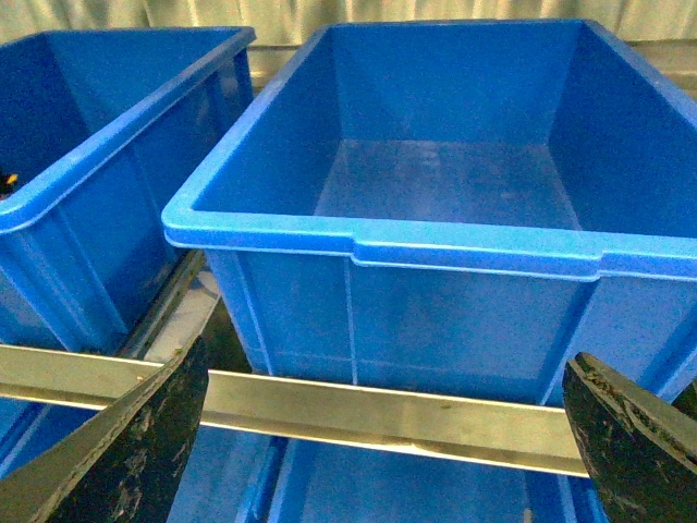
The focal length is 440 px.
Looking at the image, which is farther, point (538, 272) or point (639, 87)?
point (639, 87)

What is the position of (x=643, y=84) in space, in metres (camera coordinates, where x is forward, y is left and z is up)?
(0.384, -0.263, 0.162)

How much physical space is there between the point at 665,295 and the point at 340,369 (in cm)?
21.1

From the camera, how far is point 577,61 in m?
0.55

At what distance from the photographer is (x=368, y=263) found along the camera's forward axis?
0.725 feet

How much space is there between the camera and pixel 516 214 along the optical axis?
52.6 centimetres

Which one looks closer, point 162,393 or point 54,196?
point 162,393

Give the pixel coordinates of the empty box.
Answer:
[436, 251]

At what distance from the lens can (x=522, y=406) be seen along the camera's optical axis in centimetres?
28.0

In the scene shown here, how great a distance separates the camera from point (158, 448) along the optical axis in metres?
0.08

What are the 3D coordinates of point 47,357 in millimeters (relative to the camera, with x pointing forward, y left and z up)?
(337, 237, -73)

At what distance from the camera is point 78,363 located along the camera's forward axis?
337 mm

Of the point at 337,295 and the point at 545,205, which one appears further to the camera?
the point at 545,205

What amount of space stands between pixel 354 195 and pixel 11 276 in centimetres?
37.9

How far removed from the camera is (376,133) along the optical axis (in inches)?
26.87

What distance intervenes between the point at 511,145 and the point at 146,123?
0.51 m

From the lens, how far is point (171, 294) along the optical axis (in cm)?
42.8

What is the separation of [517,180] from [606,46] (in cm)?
17.6
